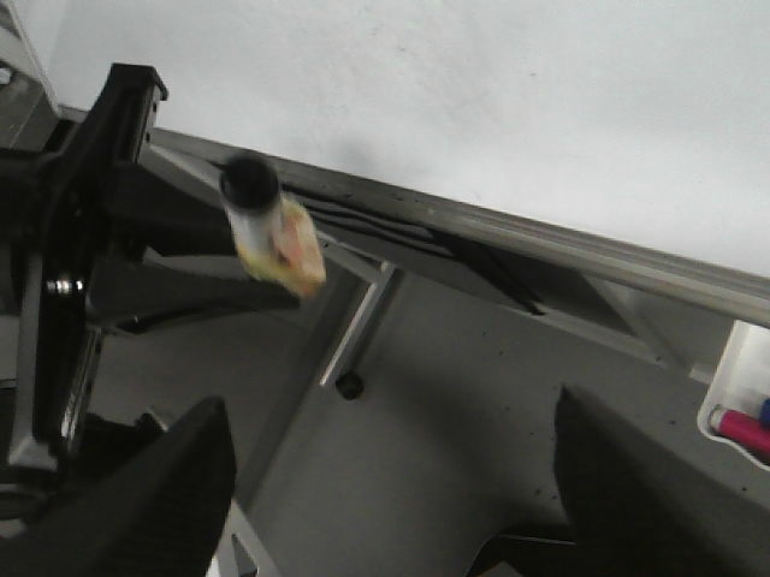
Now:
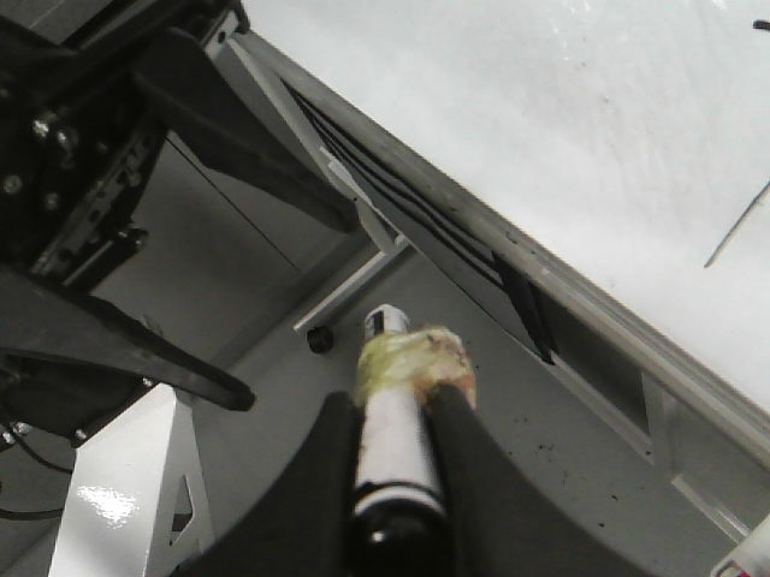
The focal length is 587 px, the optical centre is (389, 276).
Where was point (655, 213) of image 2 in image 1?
[475, 122]
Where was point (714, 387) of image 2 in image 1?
[579, 243]
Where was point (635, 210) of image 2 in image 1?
[463, 127]
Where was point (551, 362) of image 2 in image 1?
[540, 312]
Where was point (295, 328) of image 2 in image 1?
[322, 383]
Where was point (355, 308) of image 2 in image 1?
[371, 345]
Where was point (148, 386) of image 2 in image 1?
hidden
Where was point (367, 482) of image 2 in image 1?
moved
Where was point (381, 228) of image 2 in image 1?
[364, 263]
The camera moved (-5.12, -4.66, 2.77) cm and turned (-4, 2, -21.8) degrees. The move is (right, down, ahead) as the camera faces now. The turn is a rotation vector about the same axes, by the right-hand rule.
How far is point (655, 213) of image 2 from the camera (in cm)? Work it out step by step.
Same point in image 1: (475, 122)
Lens distortion: small
Without the rotation = (475, 122) rotated by (4, -2, 21.8) degrees = (515, 119)
Parallax in x = 515 − 655 = -140 px
Pixels from centre = 515 − 389 = 126 px
Depth = (focal length × move right − pixels from centre × move ahead) ÷ parallax = (587 × (-5.12) − 126 × 2.77) ÷ (-140) = (-3005.44 − 349.02) ÷ (-140) = -3354.46 ÷ (-140) = 24.0 cm
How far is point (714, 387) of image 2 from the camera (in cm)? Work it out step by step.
Same point in image 1: (579, 243)
Lens distortion: small
Without the rotation = (579, 243) rotated by (4, -2, 21.8) degrees = (564, 272)
Parallax in x = 564 − 714 = -150 px
Pixels from centre = 564 − 389 = 175 px
Depth = (focal length × move right − pixels from centre × move ahead) ÷ parallax = (587 × (-5.12) − 175 × 2.77) ÷ (-150) = (-3005.44 − 484.75) ÷ (-150) = -3490.19 ÷ (-150) = 23.3 cm
